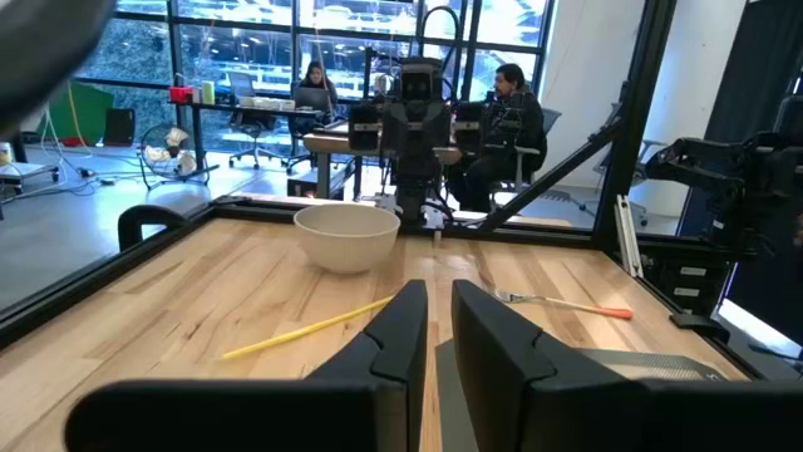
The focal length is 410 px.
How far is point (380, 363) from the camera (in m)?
0.06
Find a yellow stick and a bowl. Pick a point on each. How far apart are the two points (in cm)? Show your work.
Yellow stick: at (308, 330), depth ≈ 43.8 cm
Bowl: at (346, 246), depth ≈ 54.2 cm
Difference across the image ≈ 9.1 cm
Depth difference = 54.2 - 43.8 = 10.4 cm
Total distance = sqrt(difference across the image^2 + depth difference^2) = sqrt(9.1^2 + 10.4^2) = 13.8 cm
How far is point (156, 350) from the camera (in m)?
0.39
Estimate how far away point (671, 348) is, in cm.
46.6
